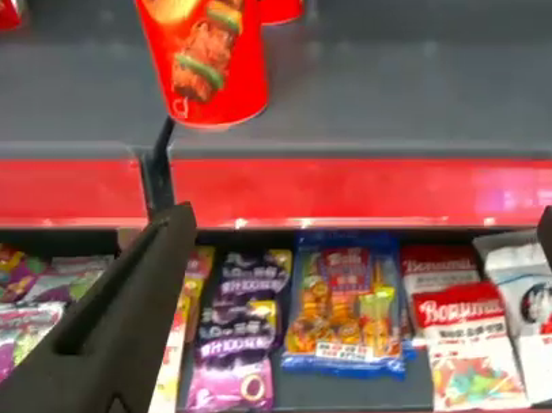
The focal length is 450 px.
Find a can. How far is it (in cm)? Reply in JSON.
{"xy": [199, 21], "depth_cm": 22.5}
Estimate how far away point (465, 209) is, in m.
0.264
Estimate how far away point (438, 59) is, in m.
0.335
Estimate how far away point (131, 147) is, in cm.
25.7
